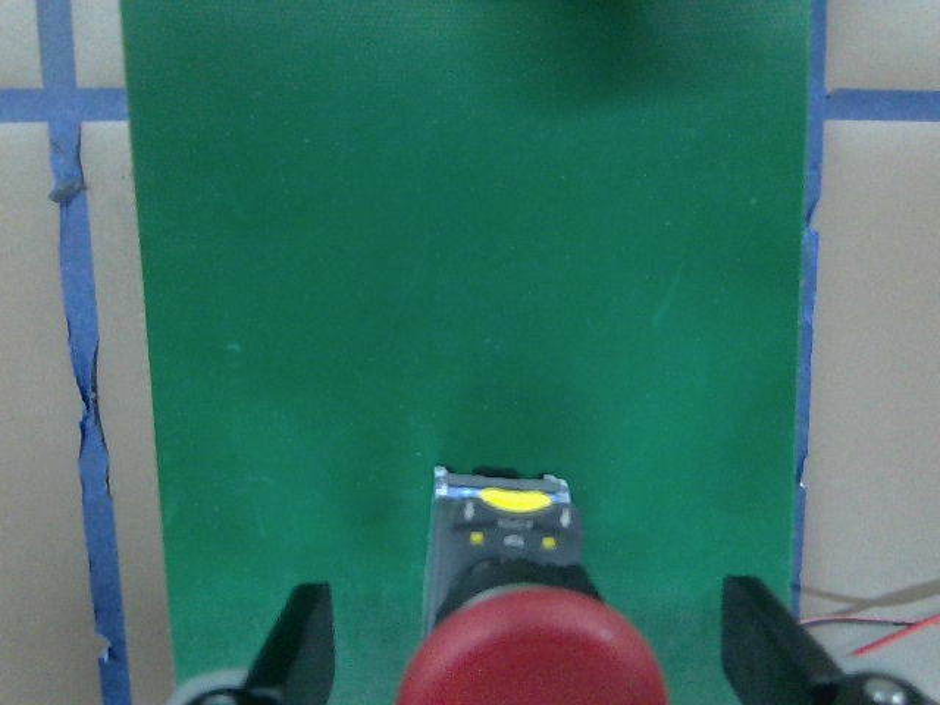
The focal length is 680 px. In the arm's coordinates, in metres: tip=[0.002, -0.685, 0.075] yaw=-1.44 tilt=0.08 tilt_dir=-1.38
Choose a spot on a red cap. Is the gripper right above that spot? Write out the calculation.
Red cap: at (526, 657)
Where the gripper would land: (524, 603)
Gap right in the picture ≈ -0.006 m
Gap up in the picture ≈ 0.009 m (measured parallel to the ground, though from here the point appears below the landing spot)
Picture right, in the arm's axes = (cos(yaw), sin(yaw)) = (cos(-1.44), sin(-1.44)) = (0.130, -0.991)
Picture up, in the arm's axes = (-sin(yaw), cos(yaw)) = (0.991, 0.130)
Move = gap right × picture right + gap up × picture up = -0.006 × (0.130, -0.991) + 0.009 × (0.991, 0.130) = (0.008, 0.007) m
New position = tip + move = (0.002, -0.685) + (0.008, 0.007) = (0.010, -0.678) m
Length of the move = √(0.008² + 0.007²) = 0.011 m
Lined up (within 0.02 m)? 0.011 < 0.02, so yes
